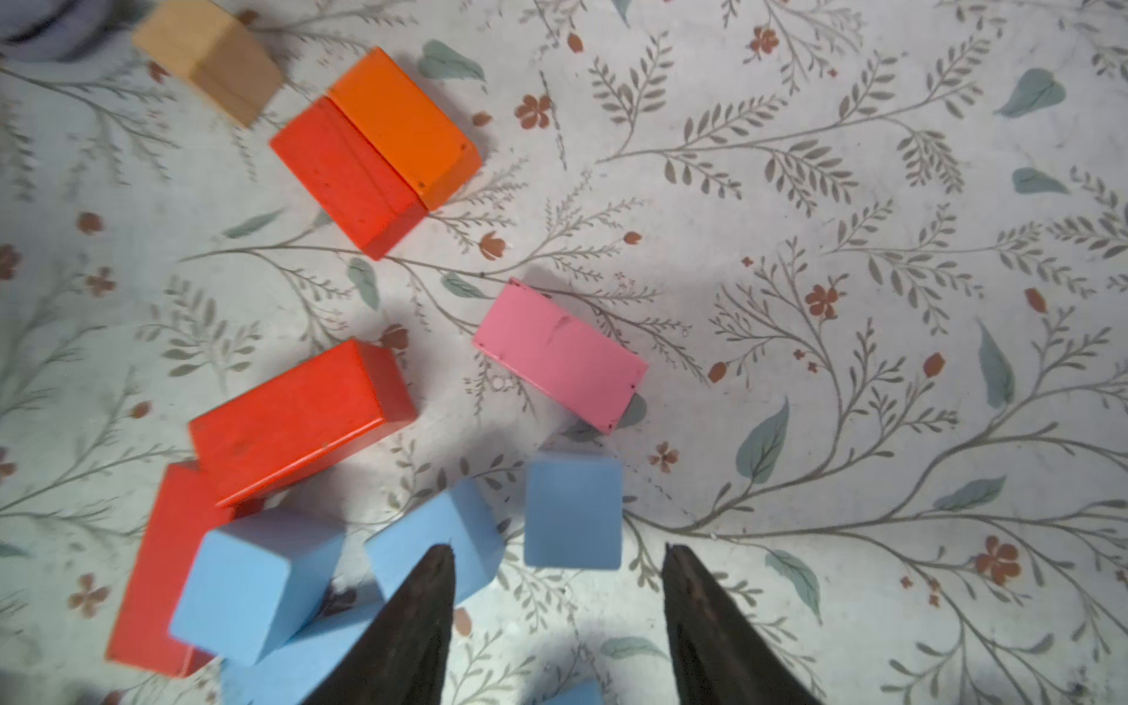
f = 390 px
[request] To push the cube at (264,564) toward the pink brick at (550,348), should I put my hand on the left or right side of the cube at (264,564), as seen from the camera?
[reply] left
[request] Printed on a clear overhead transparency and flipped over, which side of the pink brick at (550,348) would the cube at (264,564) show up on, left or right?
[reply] right
